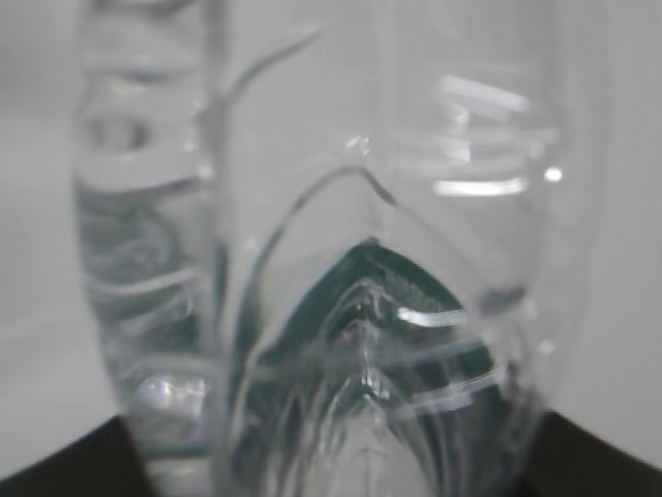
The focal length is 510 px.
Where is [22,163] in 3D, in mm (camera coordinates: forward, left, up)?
(199, 121, 26)

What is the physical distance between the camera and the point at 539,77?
1.111 ft

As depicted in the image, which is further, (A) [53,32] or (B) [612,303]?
(B) [612,303]

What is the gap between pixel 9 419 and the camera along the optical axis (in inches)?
8.33

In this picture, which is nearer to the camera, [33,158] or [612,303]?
[33,158]

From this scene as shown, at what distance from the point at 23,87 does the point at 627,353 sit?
348 millimetres

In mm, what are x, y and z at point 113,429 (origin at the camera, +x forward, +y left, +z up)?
(74, 32, -29)

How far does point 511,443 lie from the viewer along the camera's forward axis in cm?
7.0

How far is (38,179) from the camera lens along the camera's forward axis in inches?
8.16

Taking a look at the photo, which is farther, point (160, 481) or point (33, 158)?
point (33, 158)

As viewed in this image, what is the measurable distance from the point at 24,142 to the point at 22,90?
0.064 ft

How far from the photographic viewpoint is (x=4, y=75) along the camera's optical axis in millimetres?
186

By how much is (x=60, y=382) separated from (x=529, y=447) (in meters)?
0.229

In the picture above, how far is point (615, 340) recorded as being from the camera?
316 millimetres

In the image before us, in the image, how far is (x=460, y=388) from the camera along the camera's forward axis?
0.091 m

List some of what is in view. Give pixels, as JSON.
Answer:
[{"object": "bottle", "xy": [341, 311]}]

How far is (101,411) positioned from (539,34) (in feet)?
1.119

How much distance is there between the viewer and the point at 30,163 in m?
0.203
